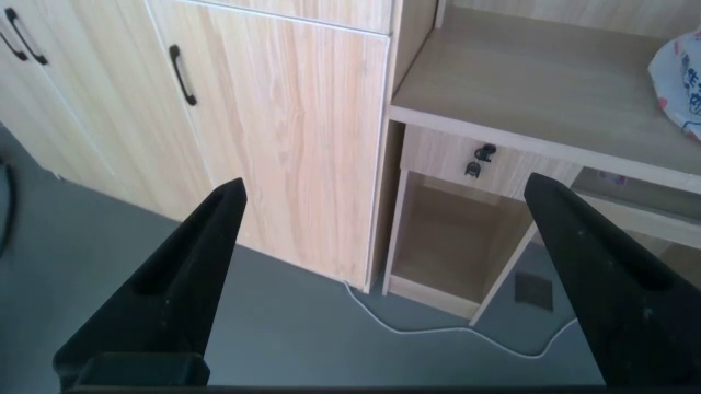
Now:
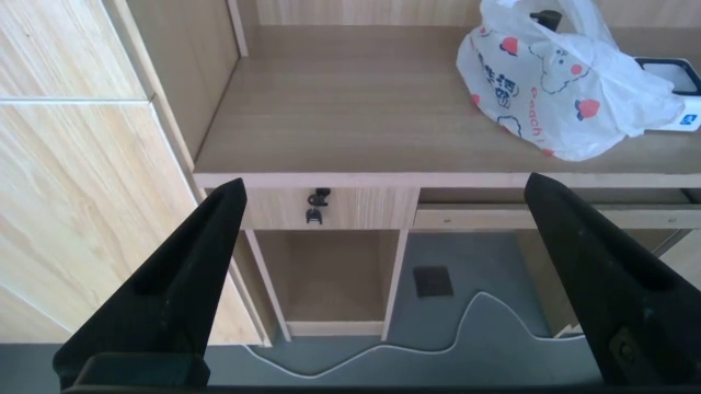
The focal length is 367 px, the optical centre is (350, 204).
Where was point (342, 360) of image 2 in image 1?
[428, 328]
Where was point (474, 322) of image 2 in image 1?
[569, 342]
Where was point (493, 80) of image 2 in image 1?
[693, 85]
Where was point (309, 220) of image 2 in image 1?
[467, 172]
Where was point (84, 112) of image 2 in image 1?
[337, 36]
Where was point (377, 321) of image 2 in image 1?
[474, 302]
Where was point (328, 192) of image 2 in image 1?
[493, 150]
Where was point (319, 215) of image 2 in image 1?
[478, 169]
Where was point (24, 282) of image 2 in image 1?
[219, 170]
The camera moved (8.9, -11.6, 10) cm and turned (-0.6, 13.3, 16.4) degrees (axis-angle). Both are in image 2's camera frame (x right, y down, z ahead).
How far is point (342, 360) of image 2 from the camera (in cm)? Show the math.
In image 1: (428, 328)
Lens distortion: small
With the camera's turn undone = (428, 328) rotated by (0.6, -13.3, -16.4) degrees = (373, 306)
Shift in y = 306 − 360 = -54 px
Pixels from centre = 306 − 204 = 102 px
Depth = (focal length × move down − pixels from centre × move ahead) / shift = (367 × (-11.6) − 102 × 10) / (-54) = (-4257.2 − 1020) / (-54) = -5277.2 / (-54) = 97.7 cm
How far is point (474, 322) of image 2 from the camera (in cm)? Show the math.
In image 1: (569, 342)
Lens distortion: small
With the camera's turn undone = (569, 342) rotated by (0.6, -13.3, -16.4) degrees = (491, 274)
Shift in y = 274 − 322 = -48 px
Pixels from centre = 274 − 204 = 70 px
Depth = (focal length × move down − pixels from centre × move ahead) / shift = (367 × (-11.6) − 70 × 10) / (-48) = (-4257.2 − 700) / (-48) = -4957.2 / (-48) = 103.3 cm
